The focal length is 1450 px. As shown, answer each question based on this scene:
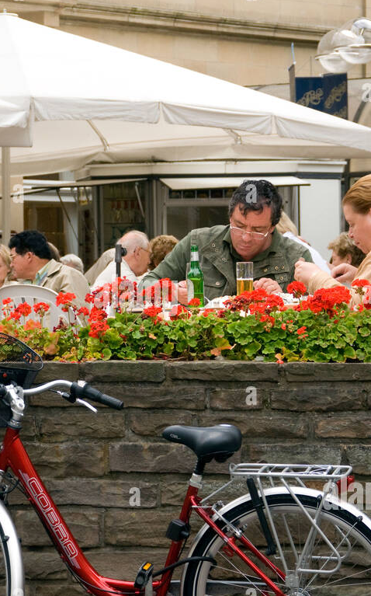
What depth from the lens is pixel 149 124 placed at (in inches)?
483

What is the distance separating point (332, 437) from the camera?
16.6 ft

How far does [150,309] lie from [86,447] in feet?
1.81

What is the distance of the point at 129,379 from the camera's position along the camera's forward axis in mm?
5085

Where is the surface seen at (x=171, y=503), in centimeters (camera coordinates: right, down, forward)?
(-5, 72, 509)

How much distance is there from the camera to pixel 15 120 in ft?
31.3

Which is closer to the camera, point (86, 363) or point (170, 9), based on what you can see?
point (86, 363)

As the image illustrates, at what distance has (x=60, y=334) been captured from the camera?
209 inches

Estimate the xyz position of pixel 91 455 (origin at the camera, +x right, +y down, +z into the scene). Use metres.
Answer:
(-0.33, 0.56, 5.10)

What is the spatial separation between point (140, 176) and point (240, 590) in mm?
11612

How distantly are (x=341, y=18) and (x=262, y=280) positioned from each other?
19989 millimetres

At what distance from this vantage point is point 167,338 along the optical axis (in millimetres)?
5206

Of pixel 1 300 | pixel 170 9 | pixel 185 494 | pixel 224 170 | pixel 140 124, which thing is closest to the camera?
pixel 185 494

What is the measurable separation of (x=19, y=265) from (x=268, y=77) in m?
15.2

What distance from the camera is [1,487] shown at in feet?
16.1

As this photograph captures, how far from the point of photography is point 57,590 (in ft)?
16.8

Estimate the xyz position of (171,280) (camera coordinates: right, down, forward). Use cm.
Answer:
(-7, -8, 655)

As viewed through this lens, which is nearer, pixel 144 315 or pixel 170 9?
pixel 144 315

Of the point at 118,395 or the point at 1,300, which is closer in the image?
the point at 118,395

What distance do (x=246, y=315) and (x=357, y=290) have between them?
1.53 ft

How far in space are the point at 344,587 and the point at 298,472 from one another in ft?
1.64

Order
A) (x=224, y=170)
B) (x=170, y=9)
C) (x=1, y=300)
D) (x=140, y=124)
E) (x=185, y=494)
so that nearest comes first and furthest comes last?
(x=185, y=494) < (x=1, y=300) < (x=140, y=124) < (x=224, y=170) < (x=170, y=9)

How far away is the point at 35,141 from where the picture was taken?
41.4 ft
